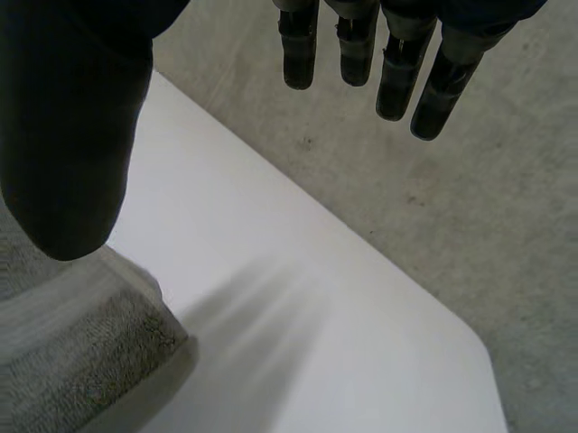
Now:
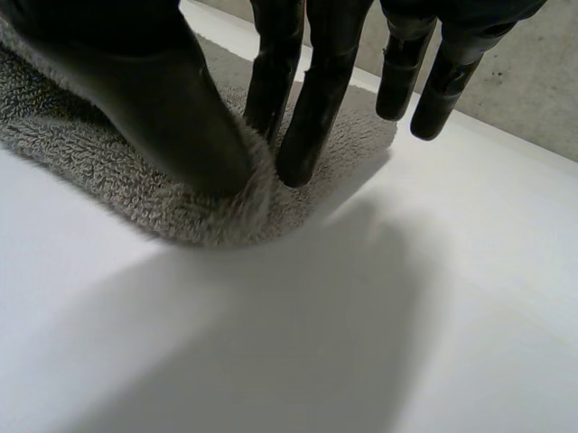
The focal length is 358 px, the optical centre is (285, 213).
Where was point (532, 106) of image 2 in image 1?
[330, 177]
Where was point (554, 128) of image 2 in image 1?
[345, 200]
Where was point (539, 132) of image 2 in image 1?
[334, 200]
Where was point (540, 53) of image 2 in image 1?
[340, 132]
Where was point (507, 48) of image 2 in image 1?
[316, 119]
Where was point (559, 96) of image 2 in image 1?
[350, 173]
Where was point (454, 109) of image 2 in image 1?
[271, 163]
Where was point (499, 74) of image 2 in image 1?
[309, 141]
